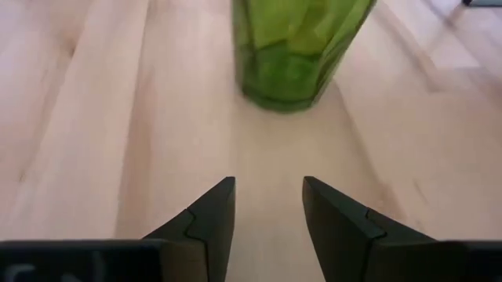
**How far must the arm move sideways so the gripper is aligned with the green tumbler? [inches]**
right by 0.4 inches

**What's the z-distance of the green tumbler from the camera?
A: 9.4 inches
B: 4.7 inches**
B

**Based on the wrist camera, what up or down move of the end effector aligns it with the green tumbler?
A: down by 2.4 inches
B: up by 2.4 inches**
B

